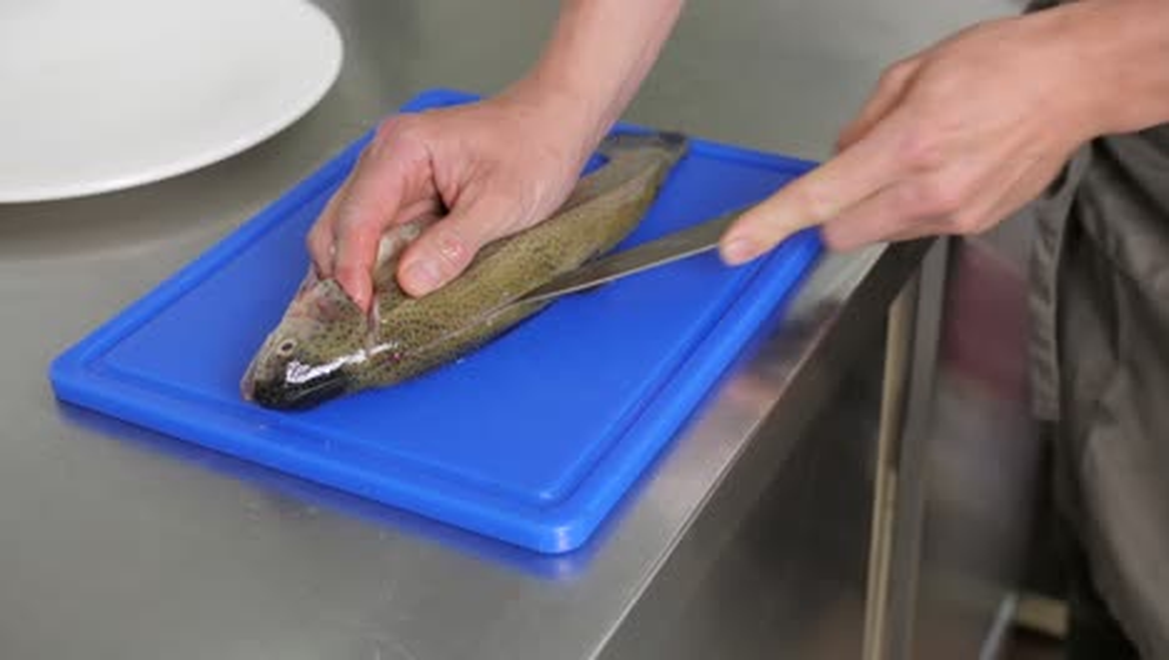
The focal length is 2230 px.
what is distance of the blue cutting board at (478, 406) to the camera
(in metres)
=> 1.132 m
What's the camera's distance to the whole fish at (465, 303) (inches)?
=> 45.8 in
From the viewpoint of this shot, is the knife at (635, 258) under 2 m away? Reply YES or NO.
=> YES
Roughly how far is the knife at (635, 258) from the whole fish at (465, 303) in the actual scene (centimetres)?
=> 10.7 cm
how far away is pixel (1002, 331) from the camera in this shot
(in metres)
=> 1.582 m
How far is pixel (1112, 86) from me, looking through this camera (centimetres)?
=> 120.4 cm
